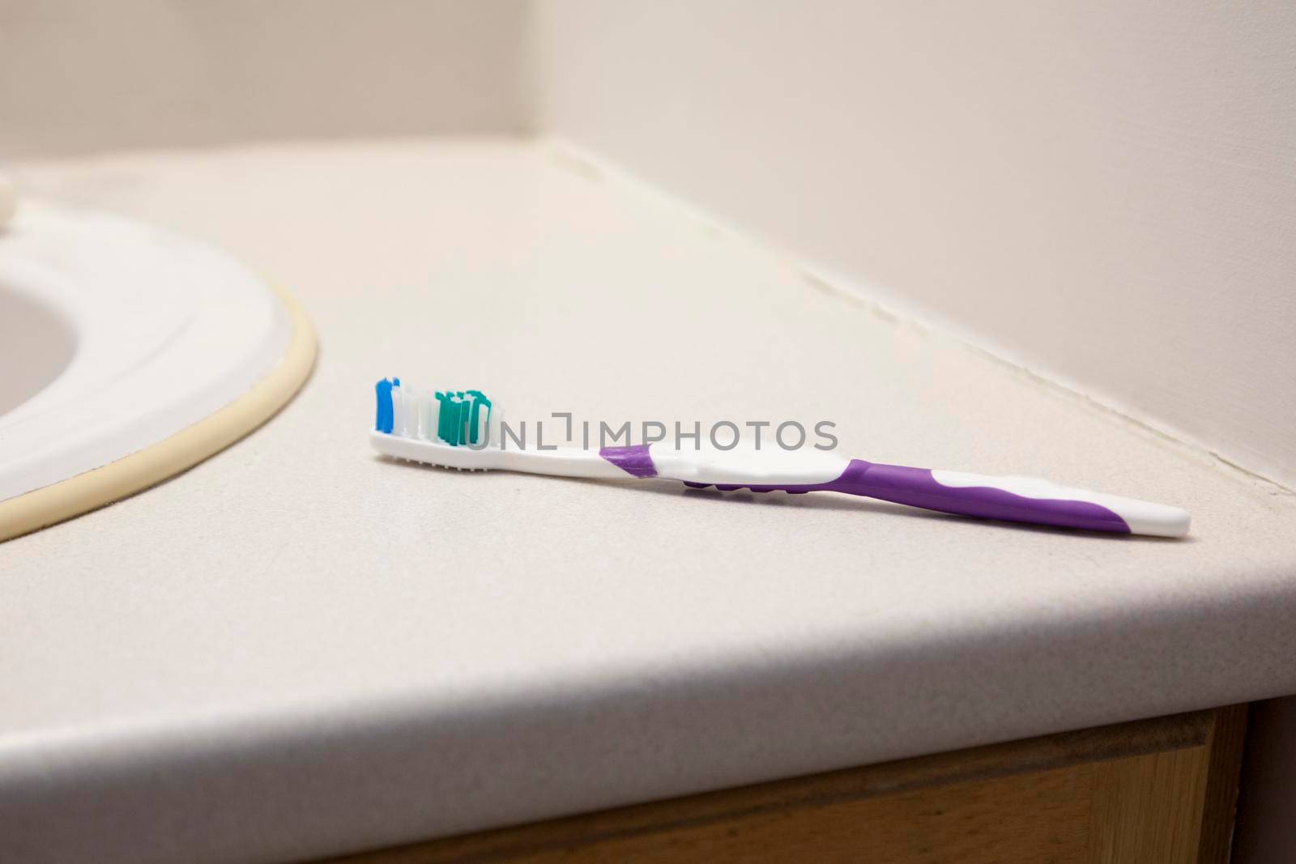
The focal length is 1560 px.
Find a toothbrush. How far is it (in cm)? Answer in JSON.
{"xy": [745, 469], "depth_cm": 34.6}
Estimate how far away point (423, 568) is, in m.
0.324
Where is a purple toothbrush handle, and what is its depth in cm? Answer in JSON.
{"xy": [937, 491], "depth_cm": 33.6}
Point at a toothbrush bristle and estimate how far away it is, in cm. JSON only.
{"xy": [432, 414], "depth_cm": 37.6}
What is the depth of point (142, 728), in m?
0.277
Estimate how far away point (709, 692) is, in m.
0.294
